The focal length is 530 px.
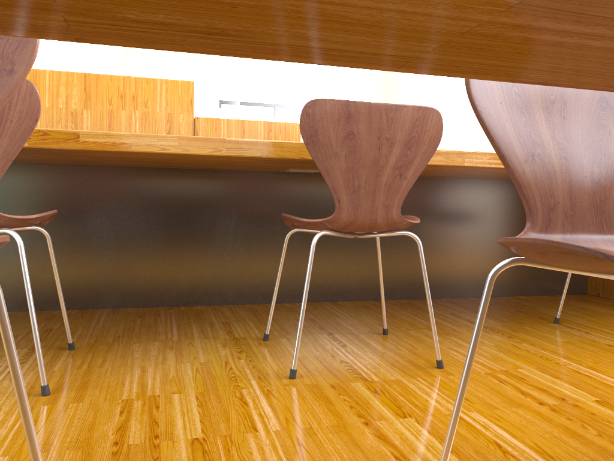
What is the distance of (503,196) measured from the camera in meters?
2.52

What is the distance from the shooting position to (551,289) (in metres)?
2.62

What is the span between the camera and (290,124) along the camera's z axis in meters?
2.46

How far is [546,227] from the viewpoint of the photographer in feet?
2.68

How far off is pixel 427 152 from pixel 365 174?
19cm

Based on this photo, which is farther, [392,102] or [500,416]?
[392,102]

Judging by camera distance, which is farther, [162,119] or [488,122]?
[162,119]

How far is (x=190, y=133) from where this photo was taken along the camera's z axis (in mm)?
2351

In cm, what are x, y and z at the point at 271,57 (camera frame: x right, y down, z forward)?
(-3, -14, 43)

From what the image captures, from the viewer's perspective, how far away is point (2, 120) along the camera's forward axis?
113 cm

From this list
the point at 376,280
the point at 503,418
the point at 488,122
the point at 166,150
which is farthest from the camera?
the point at 376,280

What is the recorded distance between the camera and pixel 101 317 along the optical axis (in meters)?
1.94

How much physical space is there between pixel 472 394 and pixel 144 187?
1.44 meters

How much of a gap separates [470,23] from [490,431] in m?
0.91

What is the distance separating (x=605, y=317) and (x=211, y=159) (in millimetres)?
1669

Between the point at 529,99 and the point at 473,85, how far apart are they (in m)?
0.11

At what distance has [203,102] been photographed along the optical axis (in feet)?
22.1

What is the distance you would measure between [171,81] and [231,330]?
1166mm

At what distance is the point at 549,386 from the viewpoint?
131 centimetres

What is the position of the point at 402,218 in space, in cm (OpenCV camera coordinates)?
(26, -3, 142)

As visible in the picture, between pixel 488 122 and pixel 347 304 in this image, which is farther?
pixel 347 304

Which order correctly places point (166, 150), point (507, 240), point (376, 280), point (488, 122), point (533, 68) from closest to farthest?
point (533, 68), point (507, 240), point (488, 122), point (166, 150), point (376, 280)

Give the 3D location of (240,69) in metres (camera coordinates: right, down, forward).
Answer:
(-0.86, -2.07, 6.84)
